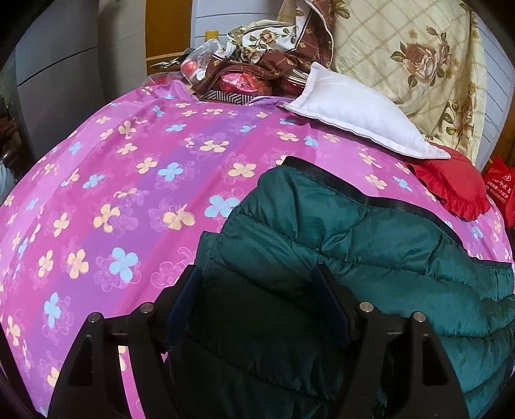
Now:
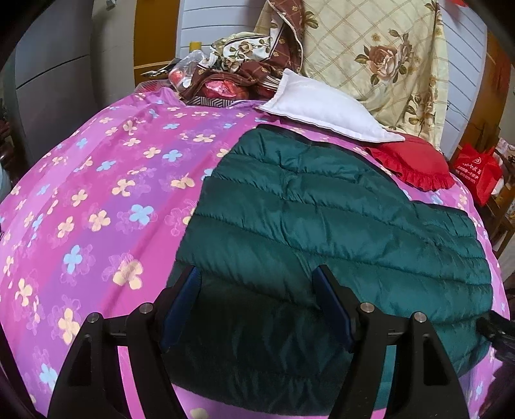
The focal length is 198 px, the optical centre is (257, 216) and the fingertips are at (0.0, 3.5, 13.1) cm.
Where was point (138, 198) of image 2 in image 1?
[122, 236]
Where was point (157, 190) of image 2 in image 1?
[145, 227]
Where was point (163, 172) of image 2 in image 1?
[155, 198]
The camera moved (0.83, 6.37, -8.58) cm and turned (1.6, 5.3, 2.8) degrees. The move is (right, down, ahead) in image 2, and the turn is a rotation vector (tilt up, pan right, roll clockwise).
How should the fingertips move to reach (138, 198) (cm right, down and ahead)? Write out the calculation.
In image 1: (122, 236)
Lens distortion: too large to triangulate
Depth ≈ 25.5 cm
Right of the camera ≈ -17.7 cm
Down from the camera ≈ -2.7 cm
Offset = (right, down, depth) − fingertips = (-17.7, -2.7, 25.5) − (0.0, 3.5, 13.1) = (-17.7, -6.2, 12.4) cm
Would the fingertips close on that exact spot? no
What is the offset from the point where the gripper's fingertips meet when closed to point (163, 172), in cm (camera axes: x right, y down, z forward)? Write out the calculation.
In image 1: (155, 198)
Lens distortion: too large to triangulate
Depth ≈ 30.0 cm
Right of the camera ≈ -15.9 cm
Down from the camera ≈ -7.3 cm
Offset = (right, down, depth) − fingertips = (-15.9, -7.3, 30.0) − (0.0, 3.5, 13.1) = (-15.9, -10.8, 16.9) cm
Would the fingertips close on that exact spot? no
